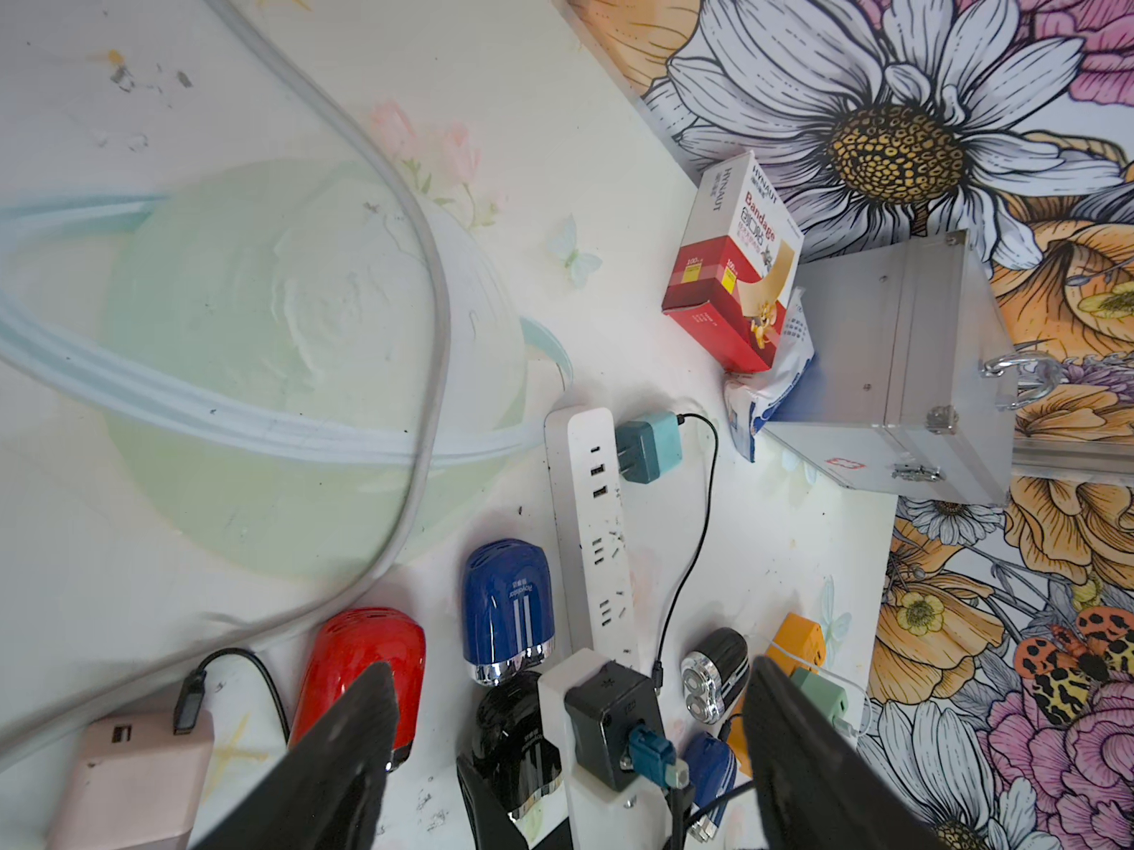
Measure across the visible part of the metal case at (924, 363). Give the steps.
Physical size ≈ 19.2 cm
Edge pixels: (815, 345), (1016, 378)
Size in the image = √((1016 - 815)² + (378 - 345)²) = 204 px
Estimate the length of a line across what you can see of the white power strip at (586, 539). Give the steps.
Physical size ≈ 4.3 cm
Edge pixels: (559, 543), (623, 535)
Size in the image = √((623 - 559)² + (543 - 535)²) = 64 px
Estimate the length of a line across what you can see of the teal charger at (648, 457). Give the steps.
Physical size ≈ 4.5 cm
Edge pixels: (648, 415), (649, 482)
Size in the image = √((649 - 648)² + (482 - 415)²) = 67 px
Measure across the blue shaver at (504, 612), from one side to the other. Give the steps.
Physical size ≈ 5.1 cm
Edge pixels: (464, 613), (553, 611)
Size in the image = √((553 - 464)² + (613 - 611)²) = 89 px
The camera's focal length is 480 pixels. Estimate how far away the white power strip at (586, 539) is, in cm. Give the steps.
Depth = focal length × physical size / size in the image = 480 × 4.3 / 64 = 32.2 cm
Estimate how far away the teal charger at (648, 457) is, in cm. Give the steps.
Depth = focal length × physical size / size in the image = 480 × 4.5 / 67 = 32.2 cm
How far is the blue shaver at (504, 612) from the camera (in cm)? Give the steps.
Depth = focal length × physical size / size in the image = 480 × 5.1 / 89 = 27.5 cm
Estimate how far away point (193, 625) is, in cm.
20.4
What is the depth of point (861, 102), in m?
0.337
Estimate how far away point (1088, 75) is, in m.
0.280
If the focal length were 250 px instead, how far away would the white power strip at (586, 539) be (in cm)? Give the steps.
Depth = focal length × physical size / size in the image = 250 × 4.3 / 64 = 16.8 cm
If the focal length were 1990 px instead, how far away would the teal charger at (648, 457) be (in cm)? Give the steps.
Depth = focal length × physical size / size in the image = 1990 × 4.5 / 67 = 133.7 cm
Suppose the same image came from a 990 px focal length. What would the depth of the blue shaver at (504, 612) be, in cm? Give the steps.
Depth = focal length × physical size / size in the image = 990 × 5.1 / 89 = 56.7 cm
